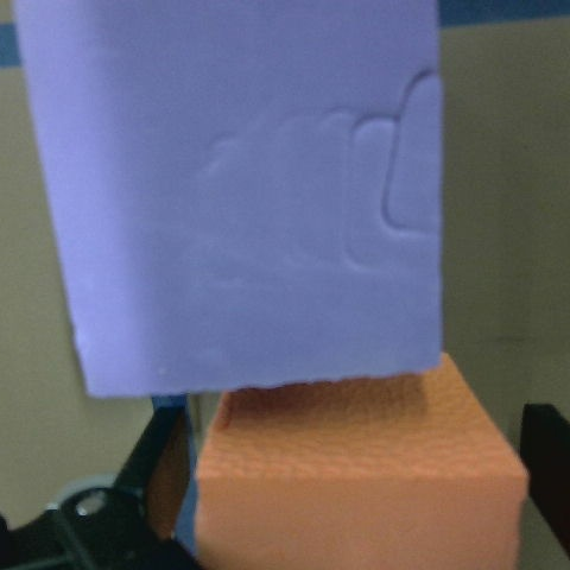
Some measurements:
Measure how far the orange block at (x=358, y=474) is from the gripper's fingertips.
It measures 2.5 inches.

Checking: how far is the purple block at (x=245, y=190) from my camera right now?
Close to 3.2 inches.

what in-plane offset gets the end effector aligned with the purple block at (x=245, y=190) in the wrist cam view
You'd go 0.8 inches left and 2.6 inches up.

